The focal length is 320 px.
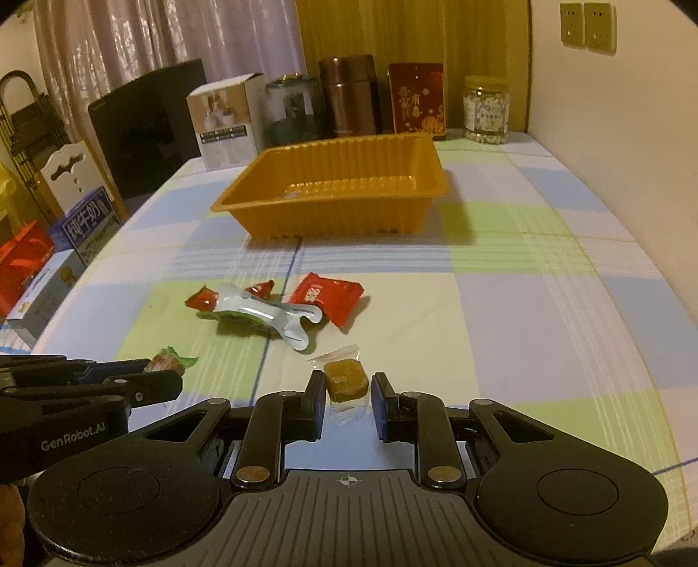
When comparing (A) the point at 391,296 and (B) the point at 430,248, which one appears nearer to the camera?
(A) the point at 391,296

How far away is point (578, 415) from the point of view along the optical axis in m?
0.191

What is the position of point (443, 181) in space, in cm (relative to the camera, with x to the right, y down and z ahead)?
(10.0, -12.9, 32.3)

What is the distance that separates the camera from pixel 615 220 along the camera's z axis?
0.354 meters

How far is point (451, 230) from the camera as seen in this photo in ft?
1.214

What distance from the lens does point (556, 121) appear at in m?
0.487

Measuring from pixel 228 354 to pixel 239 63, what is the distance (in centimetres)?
154.6

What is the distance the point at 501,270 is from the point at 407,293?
10.6 cm

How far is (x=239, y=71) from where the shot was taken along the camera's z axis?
1.213m

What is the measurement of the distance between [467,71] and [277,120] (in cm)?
42.5

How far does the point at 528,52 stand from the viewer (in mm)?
483

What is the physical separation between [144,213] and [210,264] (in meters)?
0.305

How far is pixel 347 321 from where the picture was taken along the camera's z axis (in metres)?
0.289

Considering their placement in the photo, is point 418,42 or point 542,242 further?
point 418,42

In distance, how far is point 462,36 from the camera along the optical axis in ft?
1.607

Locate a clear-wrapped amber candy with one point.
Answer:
(346,380)

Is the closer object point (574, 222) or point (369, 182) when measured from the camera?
point (574, 222)

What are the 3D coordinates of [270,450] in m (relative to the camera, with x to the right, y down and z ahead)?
(-0.017, 0.033, 0.065)
